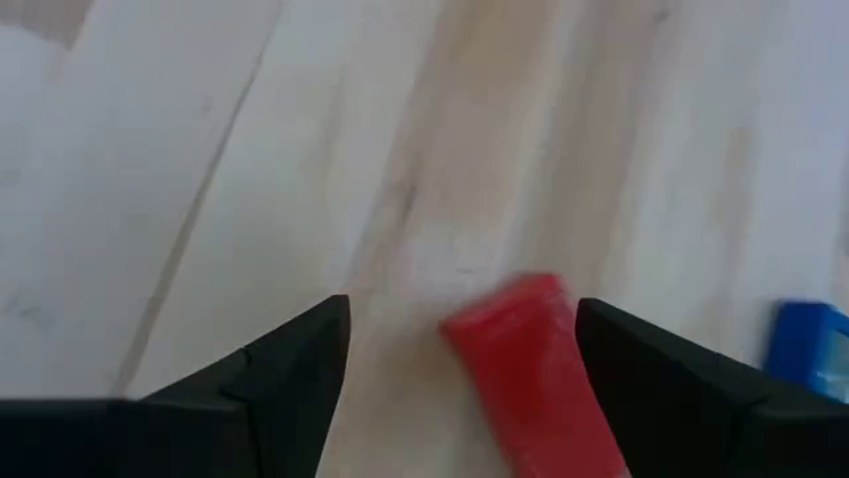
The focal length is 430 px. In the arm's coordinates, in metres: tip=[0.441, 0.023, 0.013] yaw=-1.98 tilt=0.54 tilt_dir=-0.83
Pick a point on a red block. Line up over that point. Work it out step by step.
Red block: at (511, 333)
Where the gripper would land: (441, 311)
Offset right in the picture ≈ 0.019 m
Offset up in the picture ≈ -0.006 m
Picture right, in the arm's axes = (cos(yaw), sin(yaw)) = (cos(-1.98), sin(-1.98)) = (-0.398, -0.917)
Picture up, in the arm's axes = (-sin(yaw), cos(yaw)) = (0.917, -0.398)
Move = offset right × picture right + offset up × picture up = 0.019 × (-0.398, -0.917) + (-0.006) × (0.917, -0.398) = (-0.013, -0.015) m
Goal = tip + move = (0.441, 0.023) + (-0.013, -0.015) = (0.428, 0.008) m
Length of the move = √((-0.013)² + (-0.015)²) = 0.01985 m
Lined up to begin with (within 0.02 m)? 0.01985 < 0.02, so yes
